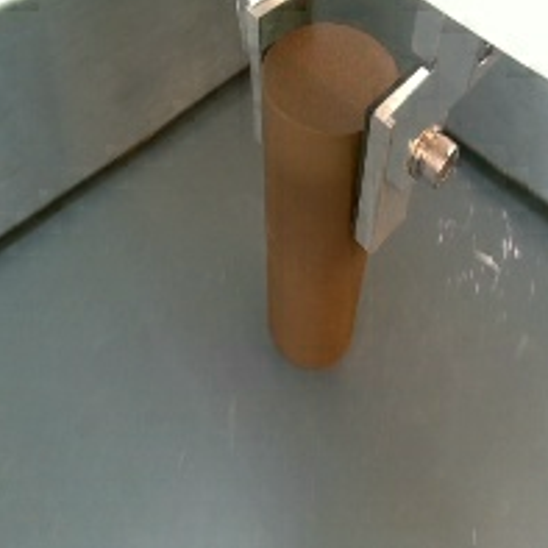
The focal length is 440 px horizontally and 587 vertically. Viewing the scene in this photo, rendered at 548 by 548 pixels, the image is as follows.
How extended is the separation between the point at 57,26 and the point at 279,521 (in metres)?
0.201

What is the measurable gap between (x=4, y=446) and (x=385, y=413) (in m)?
0.157

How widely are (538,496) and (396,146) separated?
127 mm

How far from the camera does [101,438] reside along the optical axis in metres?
0.183

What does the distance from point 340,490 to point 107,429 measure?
0.319 ft

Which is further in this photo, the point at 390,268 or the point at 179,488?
the point at 390,268

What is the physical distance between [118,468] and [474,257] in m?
0.182

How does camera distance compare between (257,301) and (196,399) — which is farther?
(257,301)

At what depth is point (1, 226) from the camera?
0.745ft

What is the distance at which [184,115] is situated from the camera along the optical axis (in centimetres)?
27.9

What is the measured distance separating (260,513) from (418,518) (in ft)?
0.197

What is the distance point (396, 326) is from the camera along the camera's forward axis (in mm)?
202

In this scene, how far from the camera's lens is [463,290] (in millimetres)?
210

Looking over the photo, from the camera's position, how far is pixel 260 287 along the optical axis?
0.705ft

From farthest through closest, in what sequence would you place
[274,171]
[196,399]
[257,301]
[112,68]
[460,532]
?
[112,68] > [257,301] > [196,399] > [460,532] > [274,171]

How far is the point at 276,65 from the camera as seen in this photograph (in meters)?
0.131

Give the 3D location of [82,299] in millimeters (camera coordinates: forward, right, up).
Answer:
(215, -92, -9)

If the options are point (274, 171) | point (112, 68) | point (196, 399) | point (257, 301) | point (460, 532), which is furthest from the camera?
point (112, 68)

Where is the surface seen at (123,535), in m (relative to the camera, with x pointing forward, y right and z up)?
(0.165, -0.055, -0.073)

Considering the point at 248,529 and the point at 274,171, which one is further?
the point at 248,529

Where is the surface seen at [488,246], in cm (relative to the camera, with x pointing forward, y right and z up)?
(22.2, 11.3, 1.1)

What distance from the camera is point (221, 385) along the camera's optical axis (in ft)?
0.629

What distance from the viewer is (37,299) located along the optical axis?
0.216 metres
